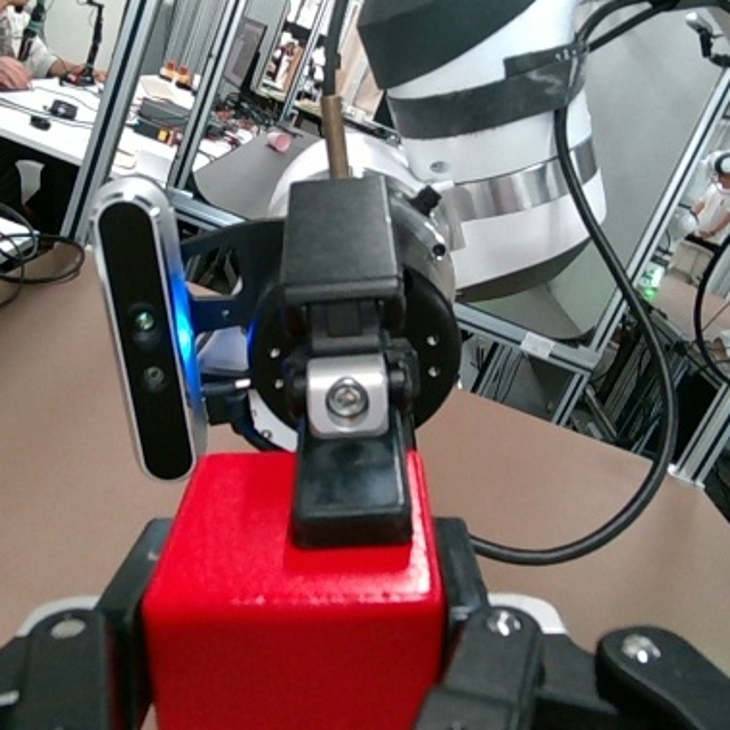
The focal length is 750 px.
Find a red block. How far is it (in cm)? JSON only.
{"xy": [274, 634], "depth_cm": 11.6}
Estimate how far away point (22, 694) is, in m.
0.097
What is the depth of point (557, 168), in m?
0.365
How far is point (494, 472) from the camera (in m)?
1.077
